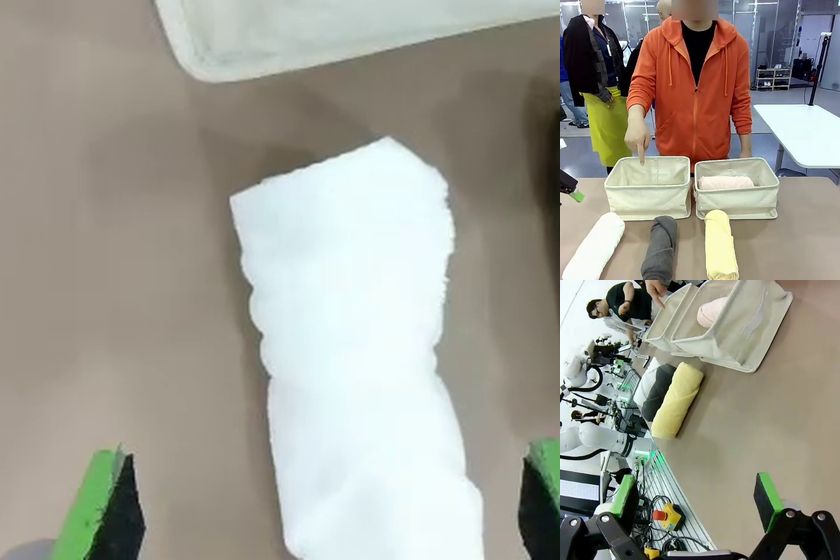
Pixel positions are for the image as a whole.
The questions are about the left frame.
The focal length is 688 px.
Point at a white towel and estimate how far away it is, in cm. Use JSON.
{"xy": [350, 374], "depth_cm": 24.9}
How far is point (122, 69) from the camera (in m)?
0.268
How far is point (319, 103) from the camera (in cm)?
30.5
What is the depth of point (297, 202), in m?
0.246
